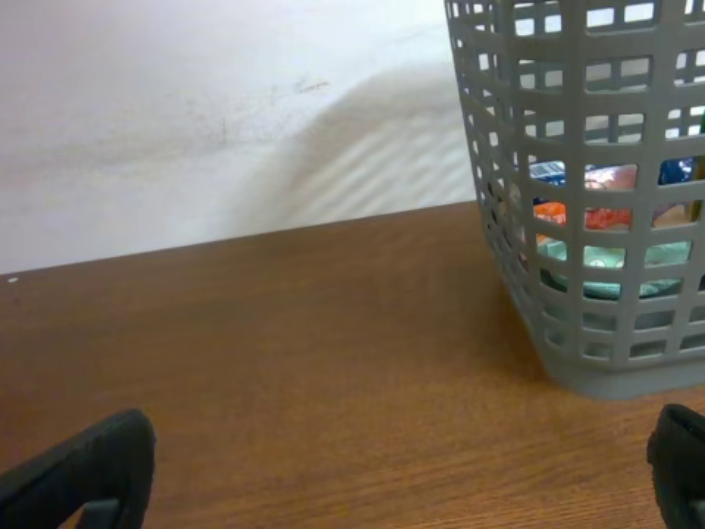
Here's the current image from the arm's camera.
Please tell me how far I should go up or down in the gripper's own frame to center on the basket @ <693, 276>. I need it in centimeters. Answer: Down 4.8 centimeters.
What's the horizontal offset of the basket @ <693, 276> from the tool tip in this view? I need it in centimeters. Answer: Right 15.1 centimeters.
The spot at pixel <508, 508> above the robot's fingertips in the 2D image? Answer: No.
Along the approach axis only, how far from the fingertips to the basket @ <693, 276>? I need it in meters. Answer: About 0.161 meters.
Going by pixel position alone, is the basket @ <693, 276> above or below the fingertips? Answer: Above.
